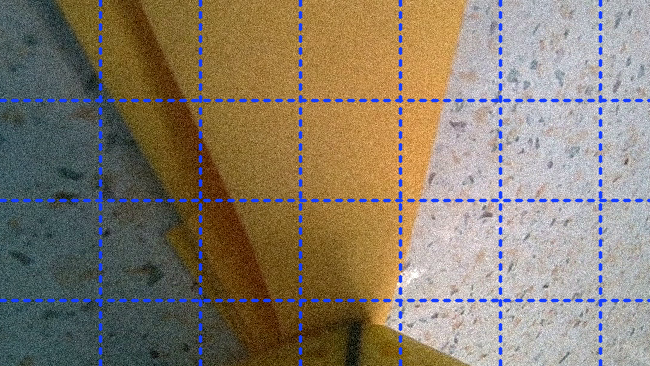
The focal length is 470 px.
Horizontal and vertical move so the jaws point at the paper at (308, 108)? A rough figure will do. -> Correction is 0.01 m left and 0.05 m up.
